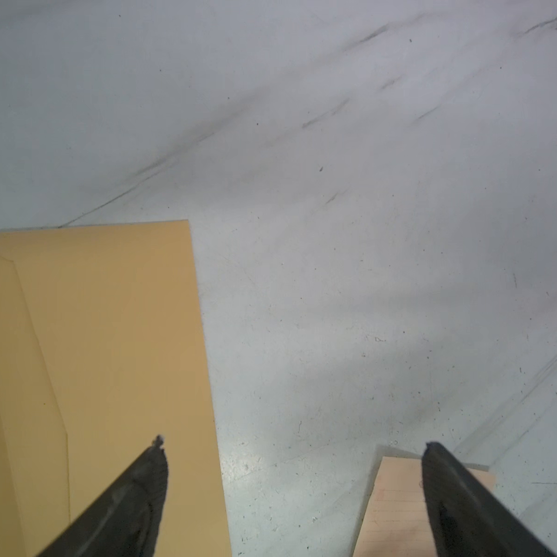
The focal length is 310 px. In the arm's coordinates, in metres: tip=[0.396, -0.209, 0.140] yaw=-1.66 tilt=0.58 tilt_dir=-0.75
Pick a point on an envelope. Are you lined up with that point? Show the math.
Envelope: at (54, 364)
Spot straight below the gripper: (209, 355)
Error right in the picture: about -0.087 m
Error up in the picture: about 0.003 m
Picture right, in the arm's axes = (cos(yaw), sin(yaw)) = (cos(-1.66), sin(-1.66)) = (-0.089, -0.996)
Picture up, in the arm's axes = (-sin(yaw), cos(yaw)) = (0.996, -0.089)
Move = error right * picture right + error up * picture up = -0.087 * (-0.089, -0.996) + 0.003 * (0.996, -0.089) = (0.011, 0.086) m
New position = tip + move = (0.396, -0.209) + (0.011, 0.086) = (0.407, -0.123) m
Length of the move = sqrt(0.011^2 + 0.086^2) = 0.087 m
Lined up (within 0.02 m)? 0.087 >= 0.02, so no
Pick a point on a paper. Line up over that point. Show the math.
Paper: at (395, 530)
Spot straight below the gripper: (209, 355)
Error right in the picture: about 0.159 m
Error up in the picture: about -0.158 m
Picture right, in the arm's axes = (cos(yaw), sin(yaw)) = (cos(-1.66), sin(-1.66)) = (-0.089, -0.996)
Picture up, in the arm's axes = (-sin(yaw), cos(yaw)) = (0.996, -0.089)
Move = error right * picture right + error up * picture up = 0.159 * (-0.089, -0.996) + (-0.158) * (0.996, -0.089) = (-0.172, -0.144) m
New position = tip + move = (0.396, -0.209) + (-0.172, -0.144) = (0.224, -0.353) m
Length of the move = sqrt((-0.172)^2 + (-0.144)^2) = 0.224 m
Lined up before the move (within 0.02 m)? 0.224 >= 0.02, so no
